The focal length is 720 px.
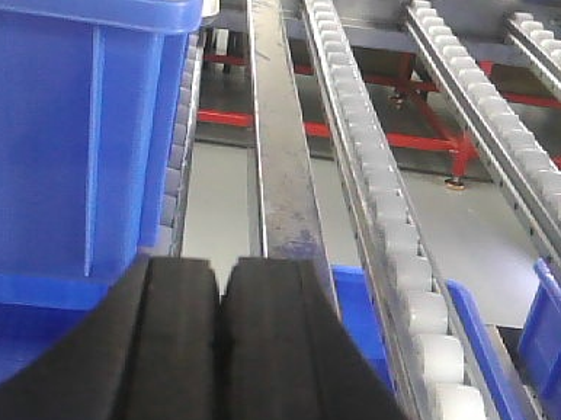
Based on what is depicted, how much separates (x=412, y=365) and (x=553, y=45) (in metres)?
0.725

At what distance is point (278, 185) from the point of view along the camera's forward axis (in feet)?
1.604

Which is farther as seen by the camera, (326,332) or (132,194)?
(132,194)

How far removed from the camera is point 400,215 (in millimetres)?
522

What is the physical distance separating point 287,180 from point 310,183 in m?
0.017

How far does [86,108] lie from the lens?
315mm

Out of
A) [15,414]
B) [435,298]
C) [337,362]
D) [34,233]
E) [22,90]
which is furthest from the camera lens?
[435,298]

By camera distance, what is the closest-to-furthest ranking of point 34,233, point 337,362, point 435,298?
point 337,362 < point 34,233 < point 435,298

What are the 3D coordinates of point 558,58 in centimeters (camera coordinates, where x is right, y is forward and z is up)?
(34.7, 93.6, 19.2)

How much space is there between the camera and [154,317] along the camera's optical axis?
99 mm

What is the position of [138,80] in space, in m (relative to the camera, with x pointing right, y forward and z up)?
(-0.062, 0.308, 0.057)

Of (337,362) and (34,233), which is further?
(34,233)

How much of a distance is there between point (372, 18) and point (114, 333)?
101.5cm

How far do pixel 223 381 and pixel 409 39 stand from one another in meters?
1.008

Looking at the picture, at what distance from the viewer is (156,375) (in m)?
0.087

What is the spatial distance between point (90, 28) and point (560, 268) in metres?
0.420

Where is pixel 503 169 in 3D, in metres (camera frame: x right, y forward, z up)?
(0.202, 0.681, 0.038)

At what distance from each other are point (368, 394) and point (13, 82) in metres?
0.248

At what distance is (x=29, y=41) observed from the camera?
0.267 metres

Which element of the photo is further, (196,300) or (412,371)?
(412,371)

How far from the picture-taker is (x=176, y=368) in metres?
0.089

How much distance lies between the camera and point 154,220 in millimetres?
402

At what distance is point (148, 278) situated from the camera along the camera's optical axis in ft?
0.356
